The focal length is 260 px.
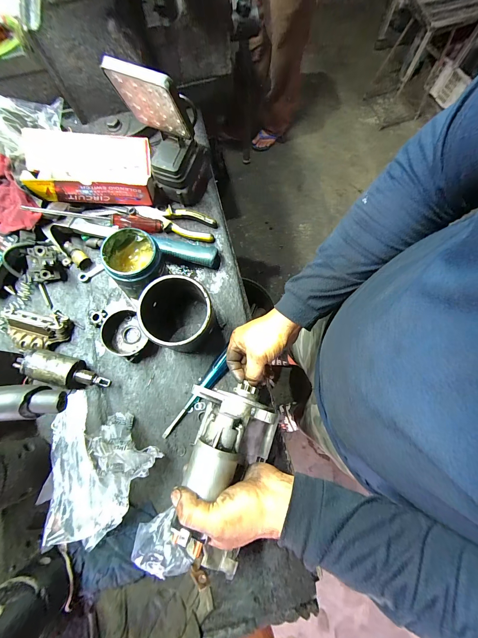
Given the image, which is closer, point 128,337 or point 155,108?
point 155,108

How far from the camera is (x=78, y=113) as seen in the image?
538 millimetres

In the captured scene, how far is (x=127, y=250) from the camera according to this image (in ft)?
1.514

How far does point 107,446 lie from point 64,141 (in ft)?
1.731

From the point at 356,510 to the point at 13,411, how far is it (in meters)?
0.337

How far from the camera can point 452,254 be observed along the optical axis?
19.2 cm

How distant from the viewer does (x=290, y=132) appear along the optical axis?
1.544 m

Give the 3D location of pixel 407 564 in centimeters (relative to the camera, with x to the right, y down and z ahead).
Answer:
(14.5, 21.1, 22.4)

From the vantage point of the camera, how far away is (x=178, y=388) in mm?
472

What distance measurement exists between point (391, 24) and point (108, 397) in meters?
2.483

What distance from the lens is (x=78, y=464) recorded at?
1.237 feet

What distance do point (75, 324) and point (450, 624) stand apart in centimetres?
59.4

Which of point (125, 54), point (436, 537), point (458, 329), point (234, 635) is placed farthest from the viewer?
point (125, 54)

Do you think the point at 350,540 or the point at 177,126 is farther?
the point at 177,126

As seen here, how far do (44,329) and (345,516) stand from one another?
1.702 feet

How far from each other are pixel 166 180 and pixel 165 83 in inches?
6.58

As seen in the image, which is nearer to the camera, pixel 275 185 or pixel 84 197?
pixel 84 197

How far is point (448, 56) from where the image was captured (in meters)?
1.333

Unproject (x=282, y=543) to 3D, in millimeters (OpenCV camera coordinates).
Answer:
(44, 223, 260)

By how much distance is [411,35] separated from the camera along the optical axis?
164.3 centimetres

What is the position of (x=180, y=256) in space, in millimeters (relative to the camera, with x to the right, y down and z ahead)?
(-112, -119, 497)

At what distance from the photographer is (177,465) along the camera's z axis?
0.443m

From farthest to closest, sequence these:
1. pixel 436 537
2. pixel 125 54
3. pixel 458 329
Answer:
pixel 125 54
pixel 436 537
pixel 458 329
